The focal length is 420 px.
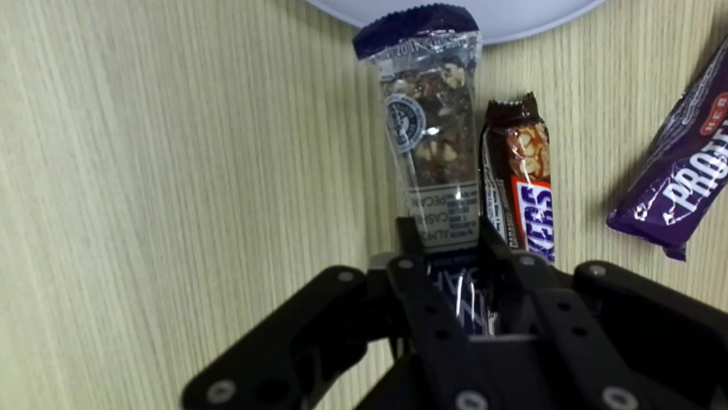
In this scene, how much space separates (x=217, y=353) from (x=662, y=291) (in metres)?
0.211

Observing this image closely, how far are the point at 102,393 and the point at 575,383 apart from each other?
0.830 ft

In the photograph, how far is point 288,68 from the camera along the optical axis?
0.206 meters

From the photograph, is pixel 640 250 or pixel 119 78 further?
pixel 640 250

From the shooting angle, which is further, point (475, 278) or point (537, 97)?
point (537, 97)

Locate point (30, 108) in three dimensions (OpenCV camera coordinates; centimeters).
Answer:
(-16.3, -4.4, 20.1)

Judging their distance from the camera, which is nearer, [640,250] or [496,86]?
[496,86]

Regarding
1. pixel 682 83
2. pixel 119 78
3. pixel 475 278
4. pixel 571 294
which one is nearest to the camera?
pixel 571 294

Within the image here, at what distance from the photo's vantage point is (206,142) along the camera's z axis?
0.210 metres

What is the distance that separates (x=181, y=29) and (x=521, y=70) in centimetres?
17.0

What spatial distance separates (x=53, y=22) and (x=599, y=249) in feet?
0.999

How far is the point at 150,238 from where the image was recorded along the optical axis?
217 mm

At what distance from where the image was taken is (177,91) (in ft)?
0.671

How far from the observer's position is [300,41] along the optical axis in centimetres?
20.4

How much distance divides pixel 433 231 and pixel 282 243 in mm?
102

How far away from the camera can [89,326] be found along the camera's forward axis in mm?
223

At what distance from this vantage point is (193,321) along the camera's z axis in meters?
0.227

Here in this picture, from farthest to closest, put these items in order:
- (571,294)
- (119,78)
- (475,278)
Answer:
(119,78)
(475,278)
(571,294)

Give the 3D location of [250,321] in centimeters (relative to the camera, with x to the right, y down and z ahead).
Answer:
(-6.5, 6.7, 22.9)

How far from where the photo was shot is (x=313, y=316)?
10.2cm

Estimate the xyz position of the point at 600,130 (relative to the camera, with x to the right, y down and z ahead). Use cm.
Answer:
(12.6, -3.8, 22.5)

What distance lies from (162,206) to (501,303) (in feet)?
0.563

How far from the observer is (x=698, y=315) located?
0.323 ft
